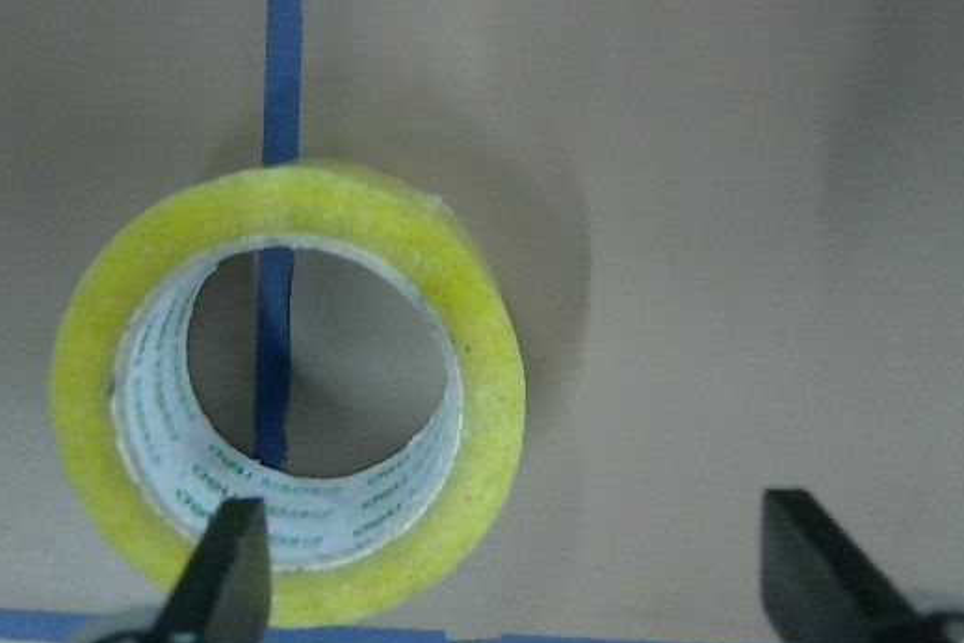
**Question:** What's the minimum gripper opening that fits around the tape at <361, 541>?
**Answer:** 4.3 inches, roughly.

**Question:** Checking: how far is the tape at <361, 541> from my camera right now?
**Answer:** I'd estimate 8.2 inches.

